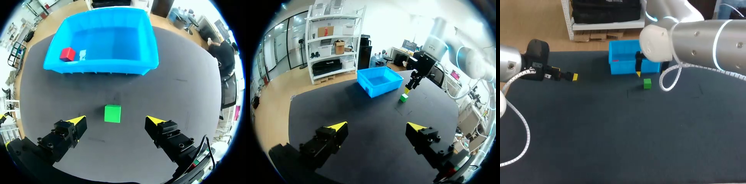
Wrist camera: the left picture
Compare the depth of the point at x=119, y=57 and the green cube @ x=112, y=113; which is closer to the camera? The green cube @ x=112, y=113
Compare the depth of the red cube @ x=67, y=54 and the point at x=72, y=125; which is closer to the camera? The point at x=72, y=125
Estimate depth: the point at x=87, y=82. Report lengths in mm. 181 mm
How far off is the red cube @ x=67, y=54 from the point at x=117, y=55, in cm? 12.4 cm
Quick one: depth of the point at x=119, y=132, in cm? 16.6 cm
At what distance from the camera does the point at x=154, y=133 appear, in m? 0.075 m
